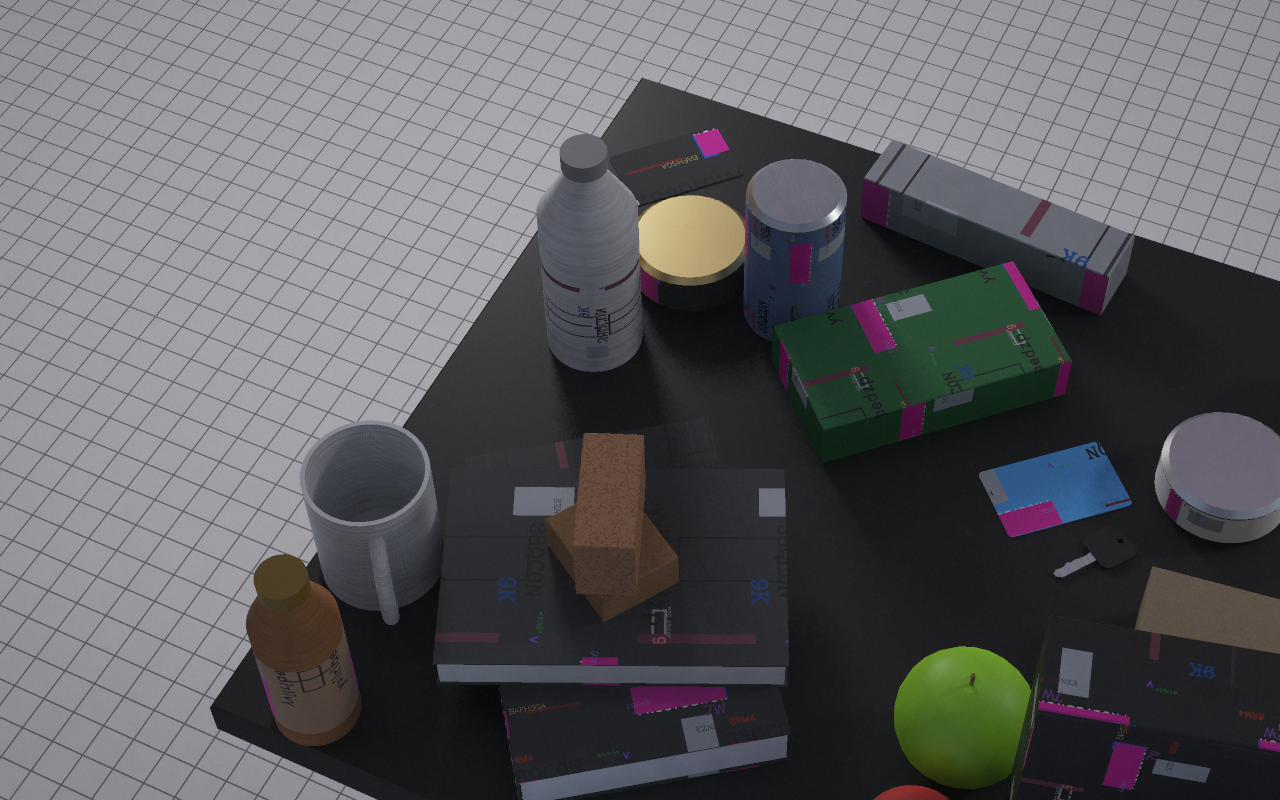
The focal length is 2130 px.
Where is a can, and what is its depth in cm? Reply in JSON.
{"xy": [792, 243], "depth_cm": 137.7}
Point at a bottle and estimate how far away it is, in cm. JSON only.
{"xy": [590, 260], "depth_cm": 136.3}
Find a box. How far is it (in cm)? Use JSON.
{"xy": [609, 514], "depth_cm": 121.6}
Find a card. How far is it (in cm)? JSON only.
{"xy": [676, 165], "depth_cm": 157.0}
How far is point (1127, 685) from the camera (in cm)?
105.7
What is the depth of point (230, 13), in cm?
278.9
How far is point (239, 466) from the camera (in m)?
2.334
